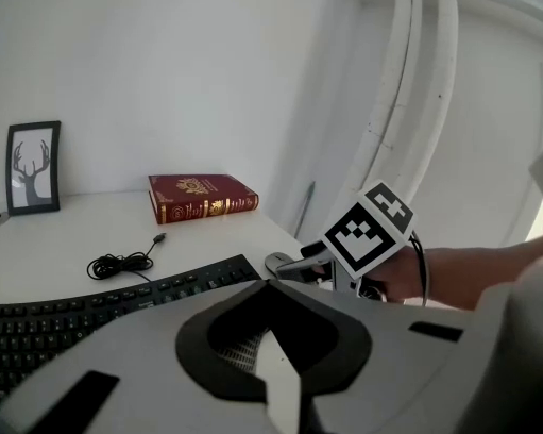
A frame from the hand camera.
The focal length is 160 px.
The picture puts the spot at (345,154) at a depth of 76 centimeters.
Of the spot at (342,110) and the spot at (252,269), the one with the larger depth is the spot at (342,110).
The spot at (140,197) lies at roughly 34 centimeters from the camera.
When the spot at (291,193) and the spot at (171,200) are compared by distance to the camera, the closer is the spot at (171,200).
